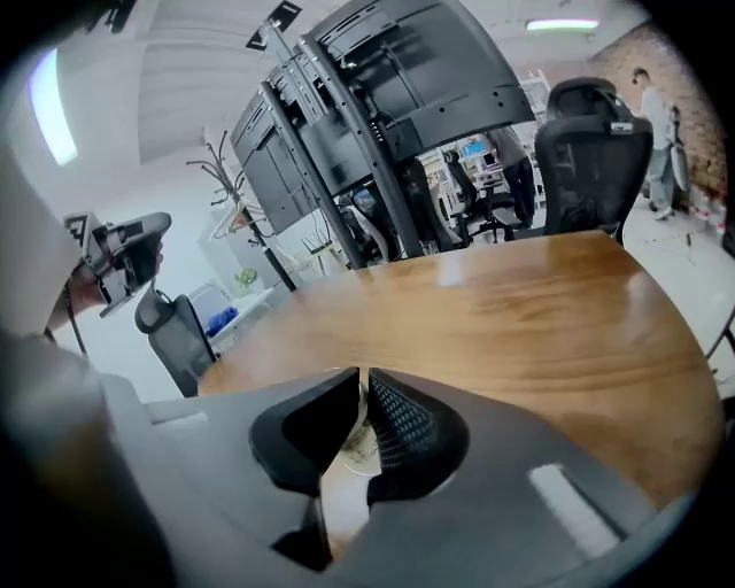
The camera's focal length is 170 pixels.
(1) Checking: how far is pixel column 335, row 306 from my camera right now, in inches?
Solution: 16.4 inches
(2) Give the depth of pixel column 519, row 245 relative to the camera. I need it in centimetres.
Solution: 27.8 centimetres
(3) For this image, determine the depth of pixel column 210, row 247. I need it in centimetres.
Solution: 131.3 centimetres
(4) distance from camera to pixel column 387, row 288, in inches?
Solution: 14.8 inches
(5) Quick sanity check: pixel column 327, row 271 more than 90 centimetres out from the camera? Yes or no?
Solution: yes
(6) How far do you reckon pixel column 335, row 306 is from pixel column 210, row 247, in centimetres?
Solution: 175.2 centimetres
